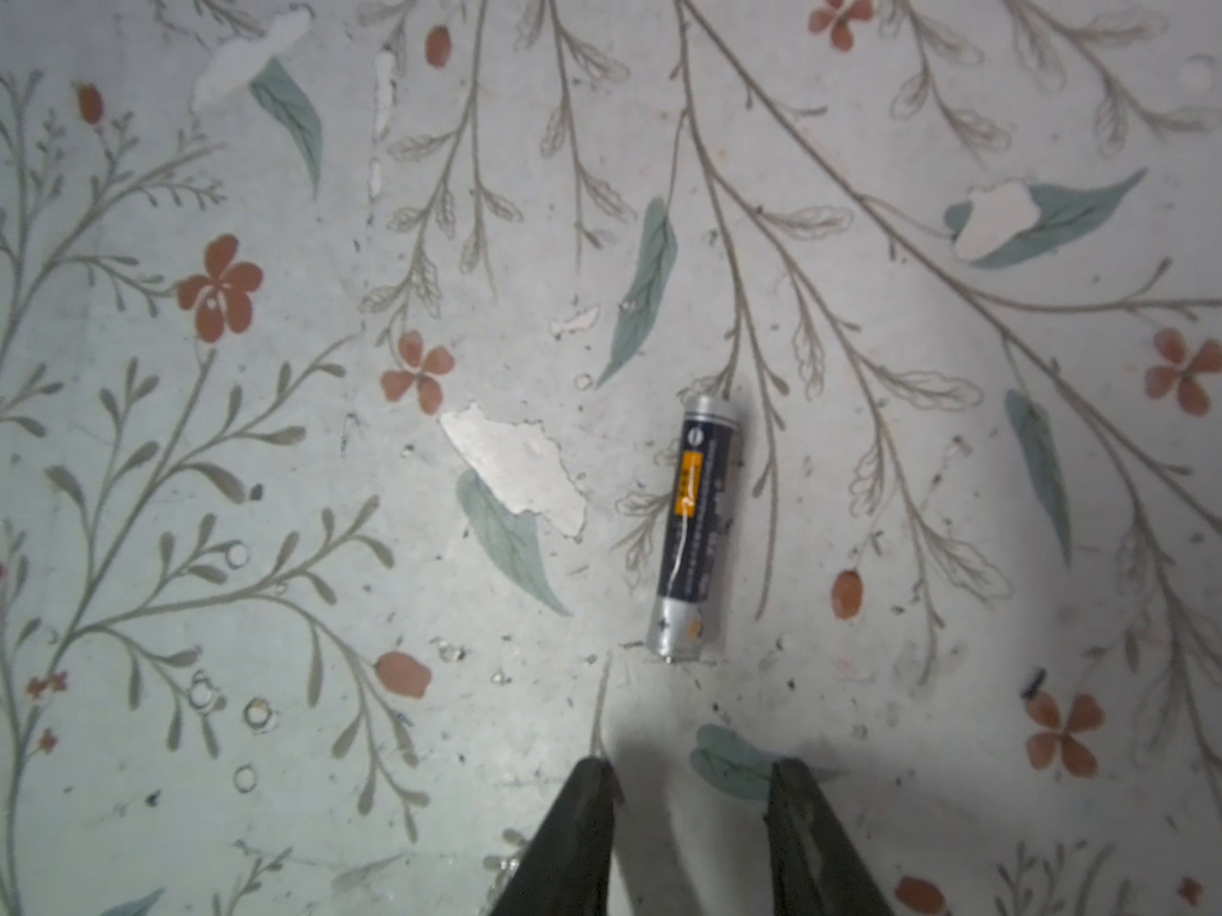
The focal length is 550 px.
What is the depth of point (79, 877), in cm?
10.9
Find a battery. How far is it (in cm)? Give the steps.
Location: (710, 428)
Edge pixels: (672, 661), (715, 397)
Apparent size = √((715 − 672)² + (661 − 397)²) = 267 px
True size ≈ 4.6 cm
Depth = focal length × true size ÷ apparent size = 550 × 4.6 ÷ 267 = 9.5 cm
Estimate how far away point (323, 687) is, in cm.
10.6
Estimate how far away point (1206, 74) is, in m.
0.098
